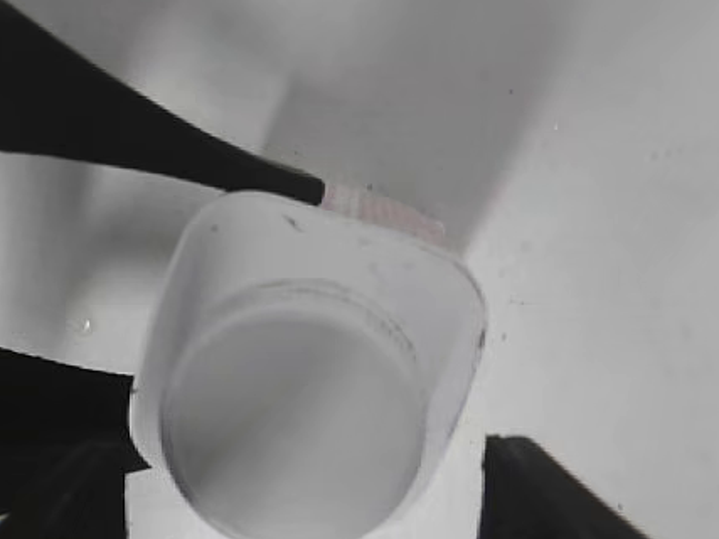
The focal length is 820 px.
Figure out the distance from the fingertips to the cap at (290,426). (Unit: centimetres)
1.2 centimetres

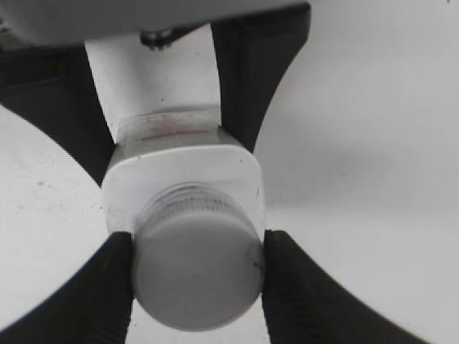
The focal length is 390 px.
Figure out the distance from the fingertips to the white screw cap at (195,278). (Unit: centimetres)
0.8 centimetres

